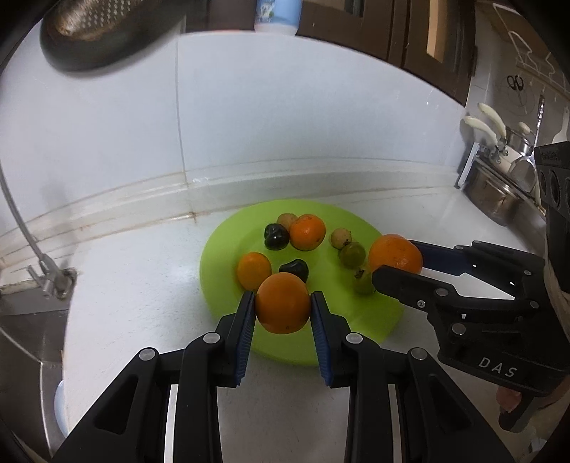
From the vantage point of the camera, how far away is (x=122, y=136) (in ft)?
0.63

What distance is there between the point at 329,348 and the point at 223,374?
0.04 m

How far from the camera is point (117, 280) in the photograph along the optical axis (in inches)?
7.78

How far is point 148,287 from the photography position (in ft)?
0.66

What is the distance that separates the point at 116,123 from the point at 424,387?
1.094 ft

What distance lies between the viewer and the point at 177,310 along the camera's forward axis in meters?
0.19

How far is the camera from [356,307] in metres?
0.20

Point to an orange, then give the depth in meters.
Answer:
(283,303), 0.102 meters

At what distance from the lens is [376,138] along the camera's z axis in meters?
0.33

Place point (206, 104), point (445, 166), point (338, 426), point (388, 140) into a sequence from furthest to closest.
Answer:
point (445, 166), point (388, 140), point (206, 104), point (338, 426)

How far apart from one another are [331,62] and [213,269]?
0.985 ft

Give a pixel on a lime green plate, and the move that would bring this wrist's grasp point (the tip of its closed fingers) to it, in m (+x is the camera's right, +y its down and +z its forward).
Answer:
(228, 245), offset (-0.059, -0.030, 0.102)

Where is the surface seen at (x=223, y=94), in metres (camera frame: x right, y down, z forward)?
(-0.071, -0.175, 0.211)

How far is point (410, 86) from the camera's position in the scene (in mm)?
268

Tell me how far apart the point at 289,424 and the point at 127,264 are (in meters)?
0.24

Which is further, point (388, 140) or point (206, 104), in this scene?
point (388, 140)

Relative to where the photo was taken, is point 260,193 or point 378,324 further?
point 260,193

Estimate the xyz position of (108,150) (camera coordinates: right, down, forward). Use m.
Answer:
(-0.219, -0.115, 0.192)

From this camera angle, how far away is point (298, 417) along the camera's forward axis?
0.13m
